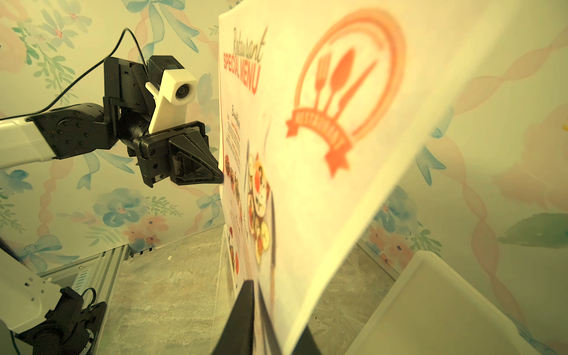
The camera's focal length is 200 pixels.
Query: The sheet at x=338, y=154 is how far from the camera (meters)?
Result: 0.05 m
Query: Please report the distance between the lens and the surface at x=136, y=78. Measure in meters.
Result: 0.27 m
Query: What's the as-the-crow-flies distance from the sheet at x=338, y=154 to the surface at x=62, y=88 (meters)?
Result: 0.72 m
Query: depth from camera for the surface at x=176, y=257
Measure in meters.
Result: 0.65 m
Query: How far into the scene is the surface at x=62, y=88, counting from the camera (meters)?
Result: 0.49 m
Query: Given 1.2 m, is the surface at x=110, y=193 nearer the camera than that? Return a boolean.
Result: true
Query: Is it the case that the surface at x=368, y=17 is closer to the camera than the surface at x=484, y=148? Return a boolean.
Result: true
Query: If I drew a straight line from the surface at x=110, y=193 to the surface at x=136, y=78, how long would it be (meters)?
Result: 0.52 m
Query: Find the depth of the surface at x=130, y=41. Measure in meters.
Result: 0.50 m
